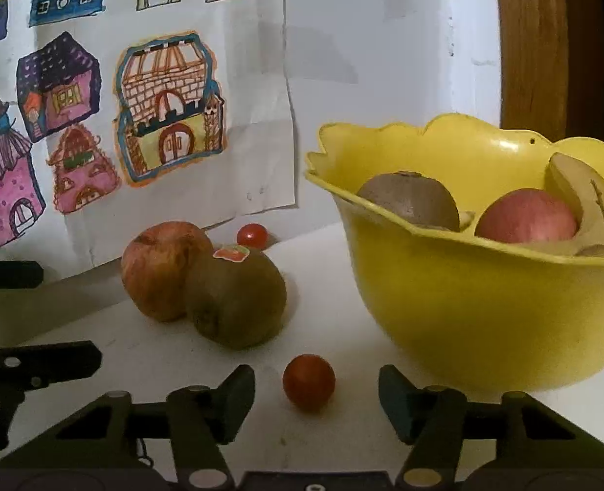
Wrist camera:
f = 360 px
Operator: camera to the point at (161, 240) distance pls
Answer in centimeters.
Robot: 22.2 centimeters
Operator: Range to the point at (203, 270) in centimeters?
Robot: 19.8 centimeters
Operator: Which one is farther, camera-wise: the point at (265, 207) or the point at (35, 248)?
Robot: the point at (265, 207)
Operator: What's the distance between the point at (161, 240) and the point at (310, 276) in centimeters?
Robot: 11.0 centimeters
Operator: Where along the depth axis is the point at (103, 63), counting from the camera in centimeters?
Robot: 20.2 centimeters
